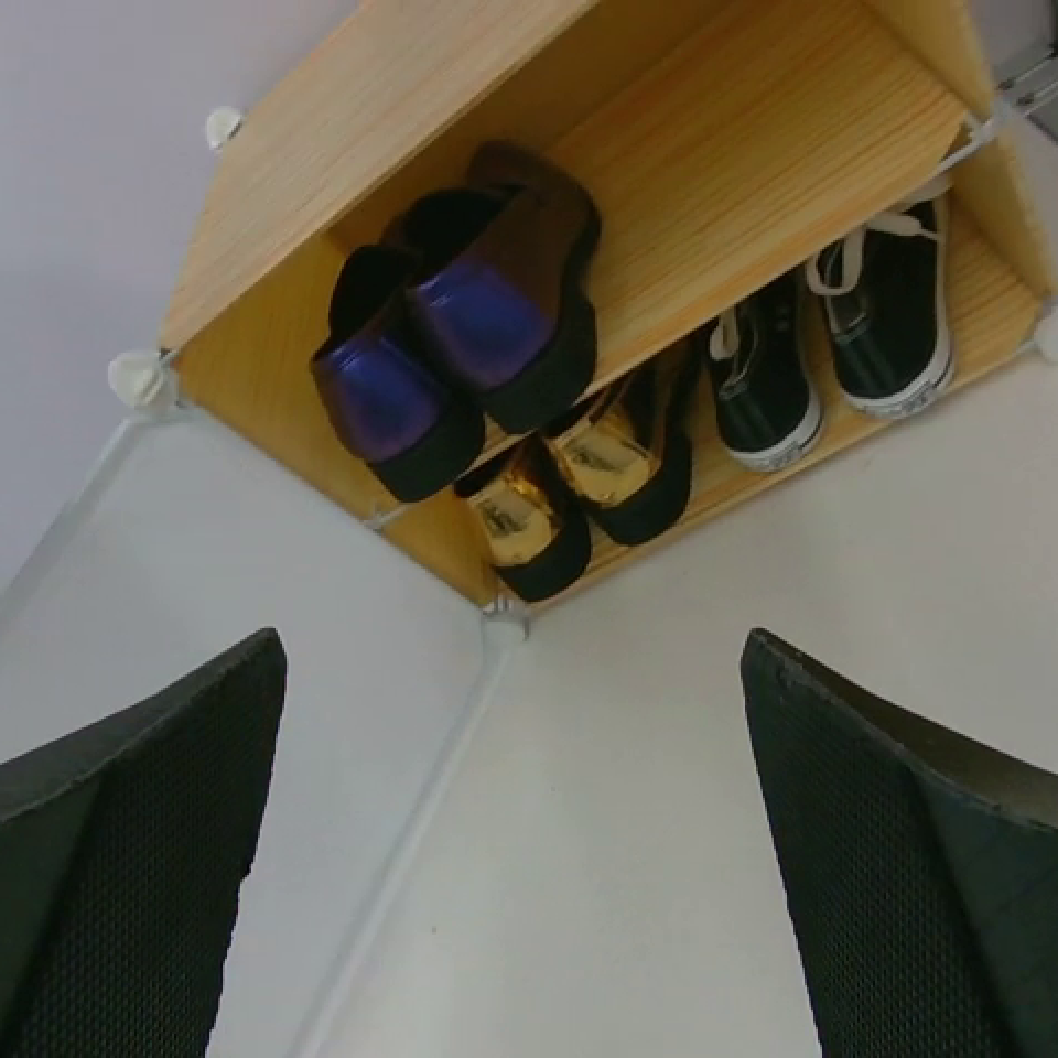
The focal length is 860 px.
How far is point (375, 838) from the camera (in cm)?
57.2
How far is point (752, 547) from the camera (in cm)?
54.9
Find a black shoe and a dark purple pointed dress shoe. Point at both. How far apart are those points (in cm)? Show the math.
Black shoe: pixel (878, 281), depth ~ 49.6 cm
Dark purple pointed dress shoe: pixel (397, 417), depth ~ 49.3 cm
Difference across the image ~ 28.8 cm
Depth difference = 49.6 - 49.3 = 0.3 cm
Total distance = sqrt(difference across the image**2 + depth difference**2) = sqrt(28.8**2 + 0.3**2) = 28.8 cm
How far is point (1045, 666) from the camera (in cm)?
40.7
